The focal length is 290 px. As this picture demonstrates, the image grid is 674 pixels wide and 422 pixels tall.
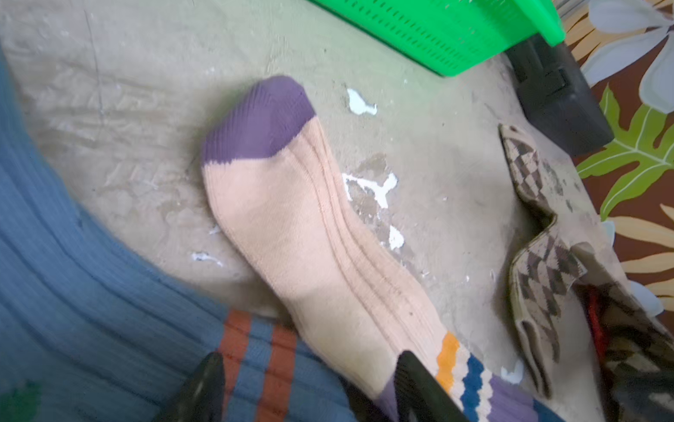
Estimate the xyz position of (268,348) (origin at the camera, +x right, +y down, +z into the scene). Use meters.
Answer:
(-0.026, 0.048, 0.107)

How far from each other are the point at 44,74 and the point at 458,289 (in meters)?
0.246

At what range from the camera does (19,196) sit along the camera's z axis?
77 mm

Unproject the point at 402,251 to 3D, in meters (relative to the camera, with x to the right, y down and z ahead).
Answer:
(0.041, 0.024, 0.190)

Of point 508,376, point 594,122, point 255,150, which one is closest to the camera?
point 255,150

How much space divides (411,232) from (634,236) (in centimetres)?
59.4

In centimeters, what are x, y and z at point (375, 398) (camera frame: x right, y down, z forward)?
(1.5, 7.0, 11.9)

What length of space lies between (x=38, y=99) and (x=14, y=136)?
28 millimetres

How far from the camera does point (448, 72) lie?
0.313m

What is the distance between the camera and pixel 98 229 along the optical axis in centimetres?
8.9

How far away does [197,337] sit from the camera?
0.316ft

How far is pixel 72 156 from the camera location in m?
0.097

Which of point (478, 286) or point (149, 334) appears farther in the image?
point (478, 286)

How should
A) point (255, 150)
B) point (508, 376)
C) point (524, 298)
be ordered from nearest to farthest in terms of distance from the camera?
point (255, 150), point (508, 376), point (524, 298)

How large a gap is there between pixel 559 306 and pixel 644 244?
0.411 meters

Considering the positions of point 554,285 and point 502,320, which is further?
point 554,285

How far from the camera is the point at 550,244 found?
29.3cm

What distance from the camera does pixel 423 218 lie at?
0.711ft

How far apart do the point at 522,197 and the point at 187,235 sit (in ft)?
1.137

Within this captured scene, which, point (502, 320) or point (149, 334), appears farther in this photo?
point (502, 320)

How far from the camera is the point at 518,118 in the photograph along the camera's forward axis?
1.494ft

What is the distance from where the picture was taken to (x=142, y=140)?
0.373 ft
